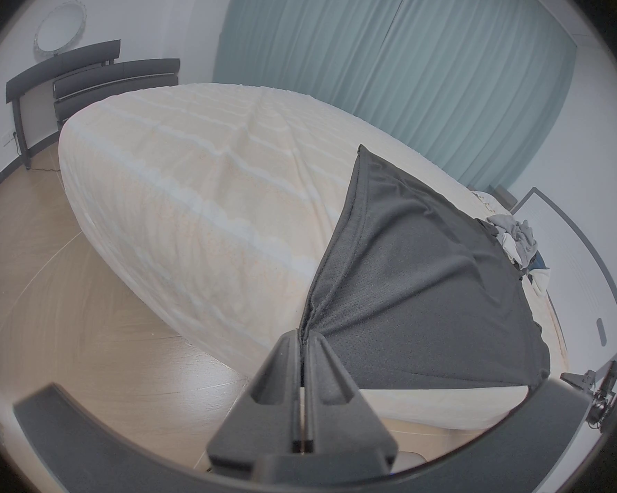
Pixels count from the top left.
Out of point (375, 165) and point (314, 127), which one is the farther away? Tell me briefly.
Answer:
point (314, 127)
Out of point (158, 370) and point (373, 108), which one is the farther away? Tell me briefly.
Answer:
point (373, 108)
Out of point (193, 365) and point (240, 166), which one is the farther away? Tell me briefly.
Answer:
point (193, 365)
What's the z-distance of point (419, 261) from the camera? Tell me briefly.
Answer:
Approximately 0.173 meters.
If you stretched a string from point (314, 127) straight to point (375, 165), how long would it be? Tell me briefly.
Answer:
Somewhere around 0.197 meters.
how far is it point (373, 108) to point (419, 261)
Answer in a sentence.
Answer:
They're about 1.690 meters apart.
